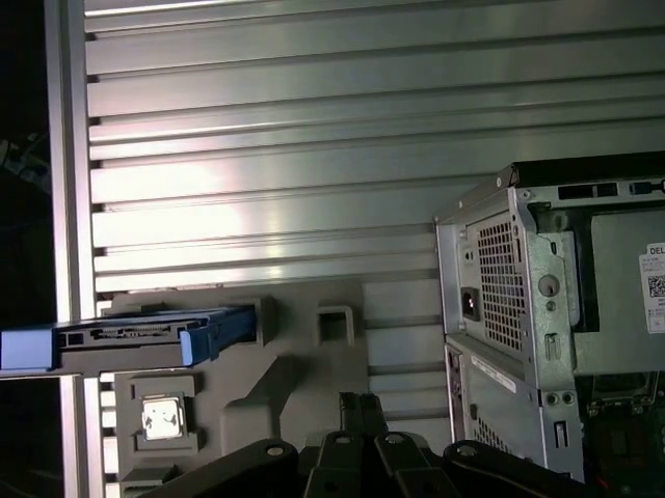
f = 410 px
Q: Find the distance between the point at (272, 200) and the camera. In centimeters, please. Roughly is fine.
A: 36
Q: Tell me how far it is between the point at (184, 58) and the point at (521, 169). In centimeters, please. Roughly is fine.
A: 32
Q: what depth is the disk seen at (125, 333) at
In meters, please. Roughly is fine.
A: 0.21
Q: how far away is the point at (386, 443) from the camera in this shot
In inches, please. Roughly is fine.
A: 4
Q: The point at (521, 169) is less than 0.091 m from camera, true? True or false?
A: False.
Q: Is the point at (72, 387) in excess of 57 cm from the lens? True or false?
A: False.
